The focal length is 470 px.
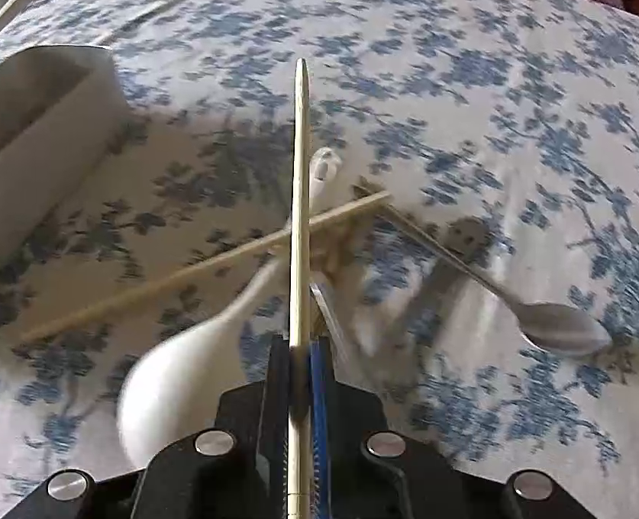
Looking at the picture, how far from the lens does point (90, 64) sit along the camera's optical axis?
0.920ft

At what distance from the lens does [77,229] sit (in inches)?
9.39

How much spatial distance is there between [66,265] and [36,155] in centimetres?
6.6

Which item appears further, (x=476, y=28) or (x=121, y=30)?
(x=121, y=30)

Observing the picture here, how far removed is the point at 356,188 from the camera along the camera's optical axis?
9.80 inches

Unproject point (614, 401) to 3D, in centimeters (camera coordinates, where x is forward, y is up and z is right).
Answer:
(16.5, -6.2, 12.6)

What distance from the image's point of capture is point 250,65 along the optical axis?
341 mm

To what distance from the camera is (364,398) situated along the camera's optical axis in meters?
0.099

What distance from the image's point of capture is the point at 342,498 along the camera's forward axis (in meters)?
0.072

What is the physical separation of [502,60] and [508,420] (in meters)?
0.292

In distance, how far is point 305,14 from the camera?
1.318 ft

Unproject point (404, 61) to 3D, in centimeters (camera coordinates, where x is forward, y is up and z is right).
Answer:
(33.6, 15.2, 6.7)

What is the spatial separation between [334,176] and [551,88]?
0.669ft

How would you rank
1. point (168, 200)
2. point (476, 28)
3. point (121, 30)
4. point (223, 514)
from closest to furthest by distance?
point (223, 514) → point (168, 200) → point (476, 28) → point (121, 30)

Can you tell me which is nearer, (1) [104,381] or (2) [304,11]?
(1) [104,381]

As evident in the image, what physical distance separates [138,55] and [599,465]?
437mm

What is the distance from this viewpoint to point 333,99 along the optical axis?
0.304 meters

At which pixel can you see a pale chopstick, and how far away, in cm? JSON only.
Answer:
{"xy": [298, 195], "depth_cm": 15.2}
